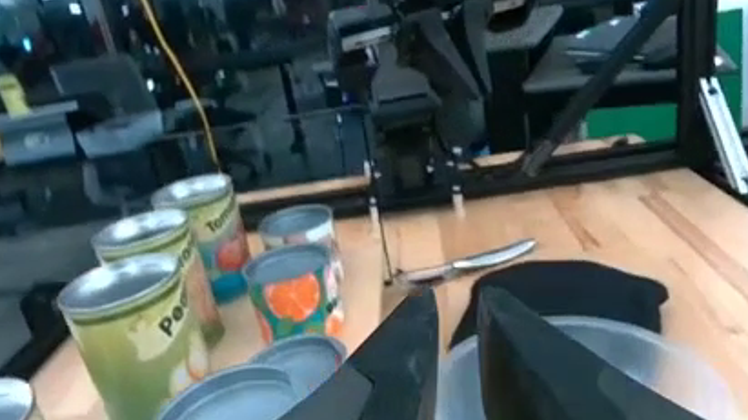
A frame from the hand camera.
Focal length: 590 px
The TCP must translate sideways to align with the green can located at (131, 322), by 6.1 inches left.
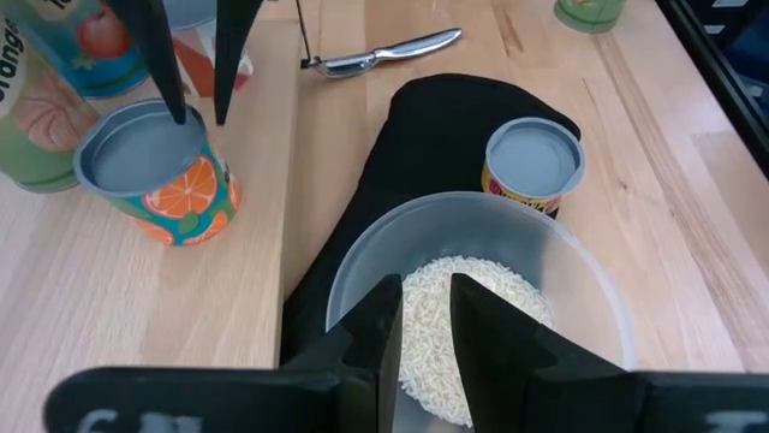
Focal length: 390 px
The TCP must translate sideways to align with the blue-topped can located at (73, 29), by 8.4 inches left.
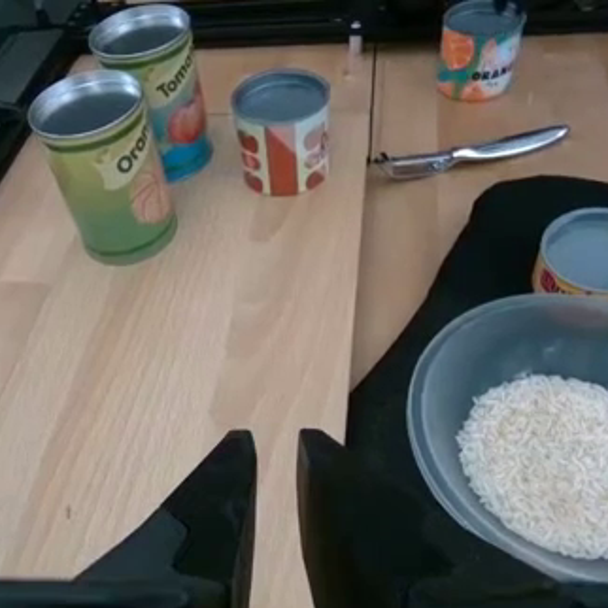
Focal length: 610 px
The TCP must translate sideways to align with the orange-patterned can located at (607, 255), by 8.4 inches right.
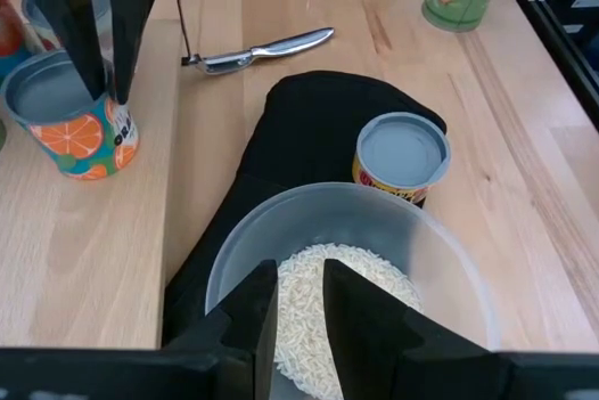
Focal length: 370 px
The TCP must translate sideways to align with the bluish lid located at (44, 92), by 5.7 inches left.
